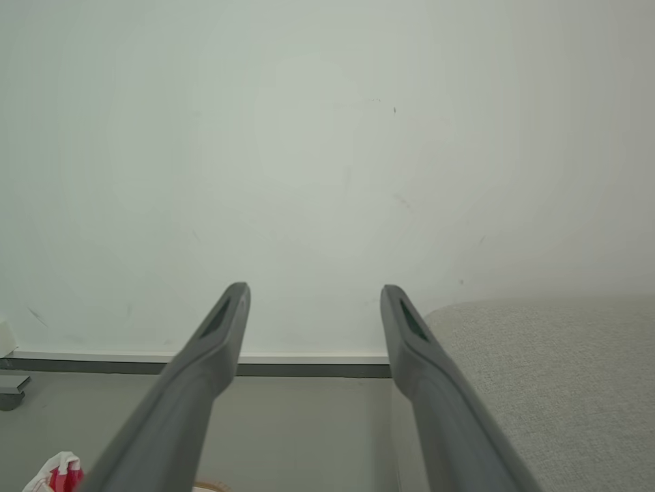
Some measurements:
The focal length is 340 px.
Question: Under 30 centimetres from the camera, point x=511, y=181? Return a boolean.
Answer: false

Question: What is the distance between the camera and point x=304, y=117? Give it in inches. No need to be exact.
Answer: ~24 inches

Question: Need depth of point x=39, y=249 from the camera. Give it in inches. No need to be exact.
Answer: ~29 inches

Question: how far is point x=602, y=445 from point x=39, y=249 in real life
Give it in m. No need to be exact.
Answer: ~1.02 metres

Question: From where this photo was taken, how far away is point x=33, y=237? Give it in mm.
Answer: ~727 millimetres

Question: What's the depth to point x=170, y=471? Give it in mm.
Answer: ~57 millimetres

